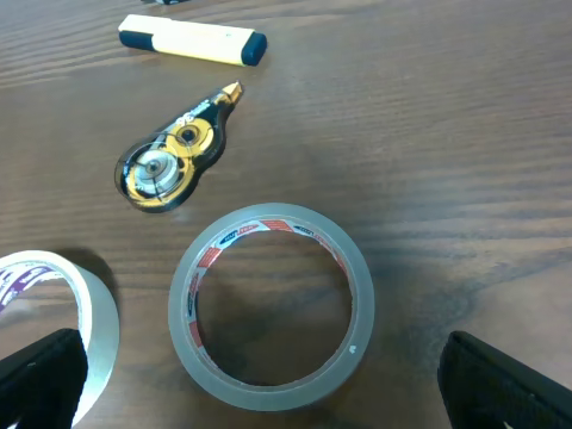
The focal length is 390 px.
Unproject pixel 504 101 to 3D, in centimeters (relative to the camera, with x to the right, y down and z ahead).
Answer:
(11.7, -6.0, 21.5)

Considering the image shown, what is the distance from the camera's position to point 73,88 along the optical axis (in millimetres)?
283

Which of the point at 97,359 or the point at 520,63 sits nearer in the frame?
the point at 97,359

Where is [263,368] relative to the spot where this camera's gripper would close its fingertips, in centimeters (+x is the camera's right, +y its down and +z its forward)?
(-0.2, 3.5, 7.7)

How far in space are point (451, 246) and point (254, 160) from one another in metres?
0.113

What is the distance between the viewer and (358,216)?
0.651 ft

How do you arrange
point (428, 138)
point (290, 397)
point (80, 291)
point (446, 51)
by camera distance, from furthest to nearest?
point (446, 51) > point (428, 138) > point (80, 291) > point (290, 397)

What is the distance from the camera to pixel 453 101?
0.220 meters

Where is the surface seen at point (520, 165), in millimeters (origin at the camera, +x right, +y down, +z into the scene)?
(114, -24, 197)

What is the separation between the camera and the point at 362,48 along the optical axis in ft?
0.821

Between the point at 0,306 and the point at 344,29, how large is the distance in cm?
27.1

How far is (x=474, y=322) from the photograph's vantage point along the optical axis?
0.168 m

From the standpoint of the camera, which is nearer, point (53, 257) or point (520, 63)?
point (53, 257)

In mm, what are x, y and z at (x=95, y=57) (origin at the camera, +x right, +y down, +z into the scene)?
(-150, -124, 295)

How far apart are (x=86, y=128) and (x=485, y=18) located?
0.269m

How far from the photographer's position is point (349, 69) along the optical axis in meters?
0.244

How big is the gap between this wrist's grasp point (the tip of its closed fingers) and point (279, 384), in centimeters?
8.4

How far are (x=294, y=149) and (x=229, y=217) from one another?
0.190 ft

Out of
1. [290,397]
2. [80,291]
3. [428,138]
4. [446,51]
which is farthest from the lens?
[446,51]

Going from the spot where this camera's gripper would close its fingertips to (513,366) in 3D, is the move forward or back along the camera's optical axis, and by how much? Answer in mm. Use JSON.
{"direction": "back", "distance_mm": 17}

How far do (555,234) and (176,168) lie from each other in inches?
7.50

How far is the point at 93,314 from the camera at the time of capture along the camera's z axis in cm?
17.5

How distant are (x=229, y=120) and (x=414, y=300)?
149 millimetres

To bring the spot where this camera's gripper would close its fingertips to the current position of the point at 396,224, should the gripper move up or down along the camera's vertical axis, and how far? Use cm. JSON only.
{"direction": "up", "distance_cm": 2.9}

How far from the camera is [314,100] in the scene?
9.33 inches

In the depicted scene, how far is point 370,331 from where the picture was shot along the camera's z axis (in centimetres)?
16.2

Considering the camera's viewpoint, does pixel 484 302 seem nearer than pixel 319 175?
Yes
